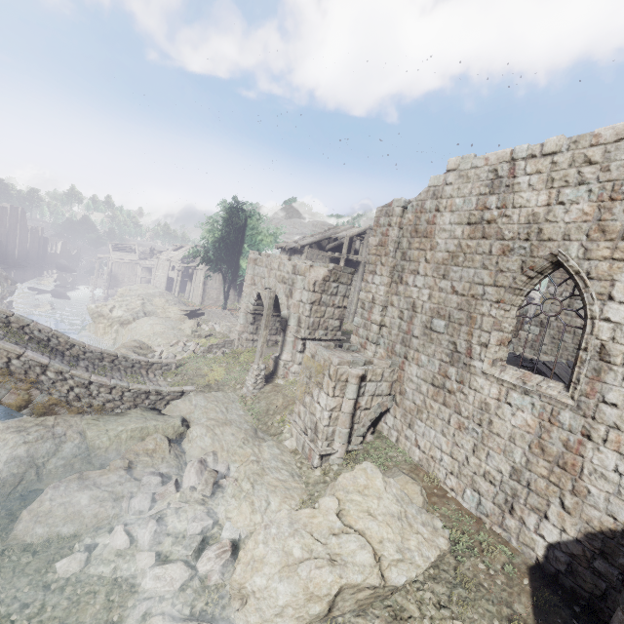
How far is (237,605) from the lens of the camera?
20.2 feet

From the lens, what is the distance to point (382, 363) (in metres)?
10.6

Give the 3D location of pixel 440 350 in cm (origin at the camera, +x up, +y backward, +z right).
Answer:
(-120, -969, 398)

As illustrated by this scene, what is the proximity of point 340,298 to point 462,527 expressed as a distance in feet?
35.1

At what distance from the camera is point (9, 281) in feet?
137

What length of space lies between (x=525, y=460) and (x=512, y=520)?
4.89 feet

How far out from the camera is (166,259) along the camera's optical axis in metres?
52.5

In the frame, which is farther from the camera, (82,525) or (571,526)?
(82,525)

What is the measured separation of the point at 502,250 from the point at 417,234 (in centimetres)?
296

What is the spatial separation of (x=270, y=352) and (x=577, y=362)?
14.0 meters

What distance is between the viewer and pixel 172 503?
28.1 ft

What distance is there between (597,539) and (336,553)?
17.2ft

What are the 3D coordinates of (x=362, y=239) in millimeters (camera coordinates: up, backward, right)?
(7646, -32844, 5286)

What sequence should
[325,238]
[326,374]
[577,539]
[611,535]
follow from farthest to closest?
1. [325,238]
2. [326,374]
3. [577,539]
4. [611,535]

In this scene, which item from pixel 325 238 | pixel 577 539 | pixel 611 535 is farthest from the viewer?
pixel 325 238

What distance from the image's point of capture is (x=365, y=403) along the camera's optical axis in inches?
415

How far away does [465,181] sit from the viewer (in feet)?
31.0

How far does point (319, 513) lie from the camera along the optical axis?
6.54 metres

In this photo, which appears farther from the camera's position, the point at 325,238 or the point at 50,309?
the point at 50,309

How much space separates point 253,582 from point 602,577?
6806 millimetres

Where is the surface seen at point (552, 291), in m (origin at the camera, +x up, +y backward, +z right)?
(1.29, -19.17, 14.77)

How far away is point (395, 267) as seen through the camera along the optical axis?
37.6 ft

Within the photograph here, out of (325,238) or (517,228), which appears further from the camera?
(325,238)
